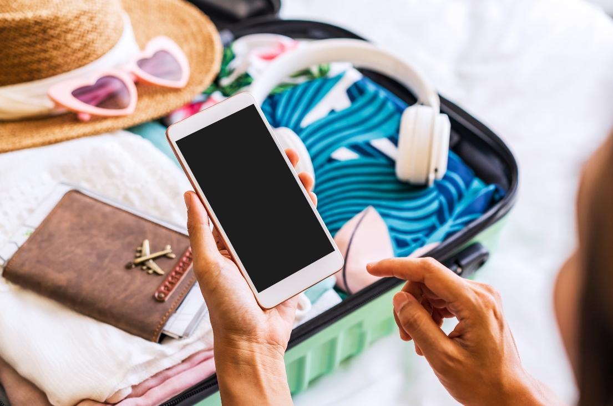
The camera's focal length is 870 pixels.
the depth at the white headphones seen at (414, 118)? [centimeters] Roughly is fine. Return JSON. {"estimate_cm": 76}
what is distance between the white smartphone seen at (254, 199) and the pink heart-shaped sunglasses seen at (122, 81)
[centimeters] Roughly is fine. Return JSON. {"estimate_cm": 22}
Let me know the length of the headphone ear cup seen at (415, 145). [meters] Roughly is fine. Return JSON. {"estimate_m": 0.07}
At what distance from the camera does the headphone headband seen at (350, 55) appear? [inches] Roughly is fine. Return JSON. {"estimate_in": 32}
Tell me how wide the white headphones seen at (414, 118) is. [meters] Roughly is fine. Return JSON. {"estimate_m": 0.16}
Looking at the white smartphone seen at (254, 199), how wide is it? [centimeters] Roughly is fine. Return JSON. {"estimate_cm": 7}
